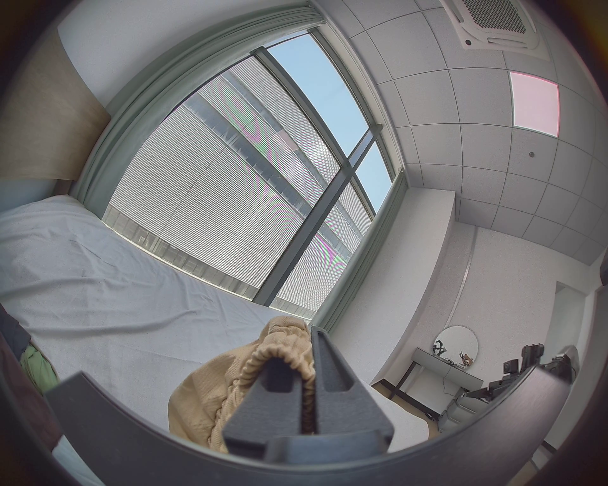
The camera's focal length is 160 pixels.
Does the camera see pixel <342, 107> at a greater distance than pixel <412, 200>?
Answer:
No
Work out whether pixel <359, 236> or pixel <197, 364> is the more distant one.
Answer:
Pixel <359, 236>
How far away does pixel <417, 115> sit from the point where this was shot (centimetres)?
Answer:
~136 cm
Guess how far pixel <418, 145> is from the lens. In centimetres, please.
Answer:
~170 cm
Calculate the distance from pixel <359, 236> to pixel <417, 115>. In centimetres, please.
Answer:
~171 cm
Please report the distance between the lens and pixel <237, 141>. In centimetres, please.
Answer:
~102 cm
